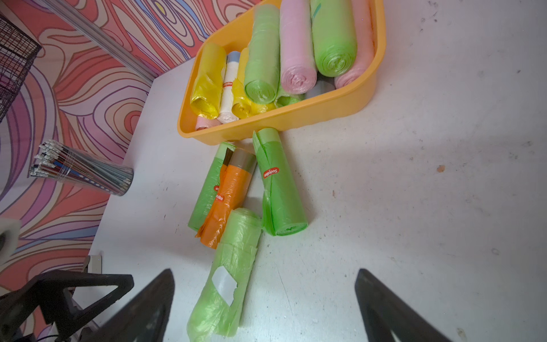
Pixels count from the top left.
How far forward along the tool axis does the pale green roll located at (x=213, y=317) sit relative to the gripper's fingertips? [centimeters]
7.5 cm.
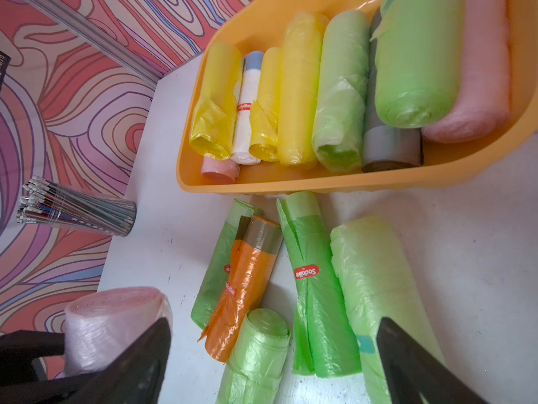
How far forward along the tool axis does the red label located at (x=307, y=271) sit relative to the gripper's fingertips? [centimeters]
9.2 cm.
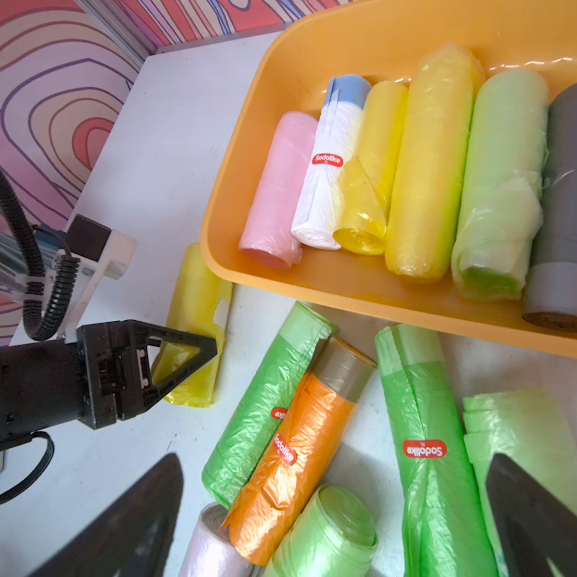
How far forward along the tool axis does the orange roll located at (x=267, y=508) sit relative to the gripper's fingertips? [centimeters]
7.3 cm.
